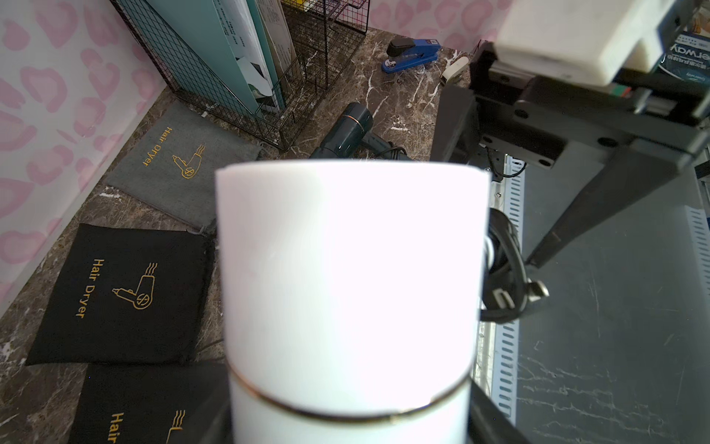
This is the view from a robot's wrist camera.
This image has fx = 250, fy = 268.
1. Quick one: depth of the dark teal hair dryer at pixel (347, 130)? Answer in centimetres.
roughly 47.9 centimetres
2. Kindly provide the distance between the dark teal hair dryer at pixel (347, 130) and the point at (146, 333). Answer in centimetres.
roughly 47.0 centimetres
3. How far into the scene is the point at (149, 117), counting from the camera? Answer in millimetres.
roughly 554 millimetres
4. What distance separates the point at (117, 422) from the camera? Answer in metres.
roughly 0.361 metres
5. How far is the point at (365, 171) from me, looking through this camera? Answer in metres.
roughly 0.050 metres
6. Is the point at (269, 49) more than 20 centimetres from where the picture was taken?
yes
